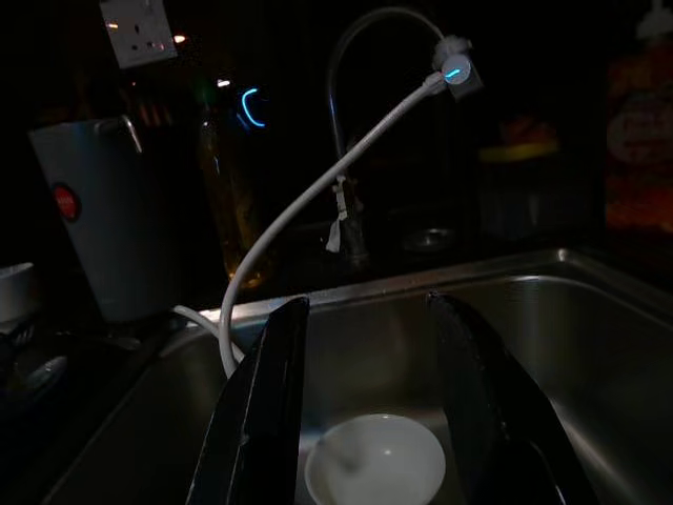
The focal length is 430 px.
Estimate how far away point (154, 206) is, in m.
0.523
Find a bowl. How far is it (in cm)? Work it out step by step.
Pixel: (376, 458)
Endpoints: (307, 459), (444, 459)
Size in pixels = 444 − 307 = 137 px
Actual size ≈ 15.9 cm
Distance = focal length × actual size ÷ size in pixels = 430 × 15.9 ÷ 137 = 49.9 cm
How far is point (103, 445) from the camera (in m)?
0.367
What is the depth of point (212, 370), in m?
0.516
